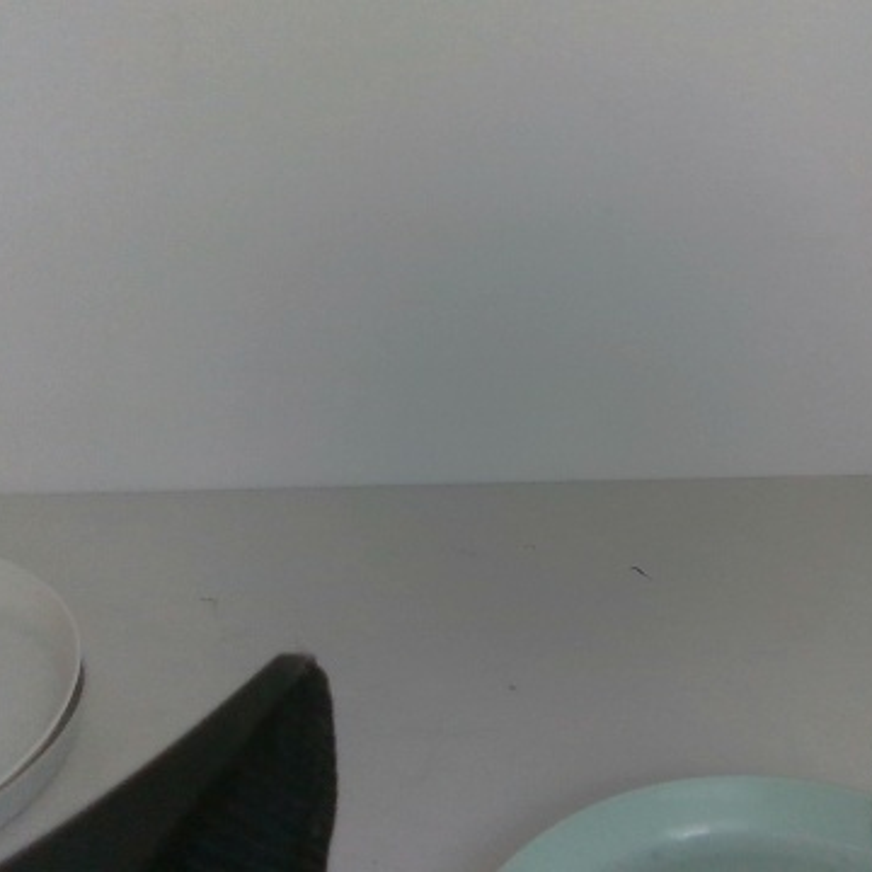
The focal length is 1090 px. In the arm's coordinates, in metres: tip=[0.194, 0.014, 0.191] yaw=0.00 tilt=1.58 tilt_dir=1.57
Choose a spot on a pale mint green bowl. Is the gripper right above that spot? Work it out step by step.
Pale mint green bowl: pixel (744, 824)
Going straight down, the gripper lands: below the picture
Error right in the picture ~ 0.050 m
Error up in the picture ~ 0.200 m
Picture right, in the arm's axes = (cos(yaw), sin(yaw)) = (cos(0.00), sin(0.00)) = (1.000, 0.000)
Picture up, in the arm's axes = (-sin(yaw), cos(yaw)) = (0.000, 1.000)
Move = error right * picture right + error up * picture up = 0.050 * (1.000, 0.000) + 0.200 * (0.000, 1.000) = (0.050, 0.200) m
Goal = tip + move = (0.194, 0.014) + (0.050, 0.200) = (0.244, 0.214) m
Distance to move = sqrt(0.050**2 + 0.200**2) = 0.206 m
Lined up (within 0.02 m)? 0.206 >= 0.02, so no
